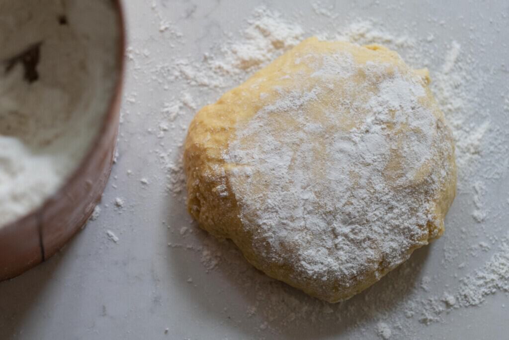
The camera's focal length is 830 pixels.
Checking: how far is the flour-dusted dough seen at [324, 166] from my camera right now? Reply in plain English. The flour-dusted dough seen at [324, 166] sits about 0.496 m away.
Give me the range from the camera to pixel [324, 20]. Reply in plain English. Somewhere near 0.557 m.
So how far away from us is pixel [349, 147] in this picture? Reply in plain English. Looks like 0.498 m.
